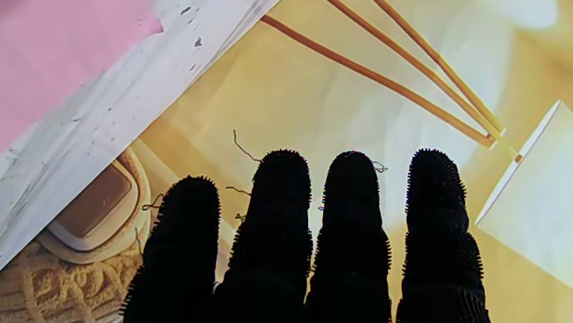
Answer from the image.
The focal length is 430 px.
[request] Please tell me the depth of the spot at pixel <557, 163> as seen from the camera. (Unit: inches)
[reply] 22.9
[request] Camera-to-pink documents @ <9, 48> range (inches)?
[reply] 9.1
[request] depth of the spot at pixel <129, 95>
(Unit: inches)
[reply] 16.5
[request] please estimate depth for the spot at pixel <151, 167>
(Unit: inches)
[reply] 21.5
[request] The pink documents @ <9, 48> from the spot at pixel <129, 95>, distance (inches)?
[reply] 7.5
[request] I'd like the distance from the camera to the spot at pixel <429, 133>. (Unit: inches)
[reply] 22.6
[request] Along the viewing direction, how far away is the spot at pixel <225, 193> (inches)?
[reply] 21.2
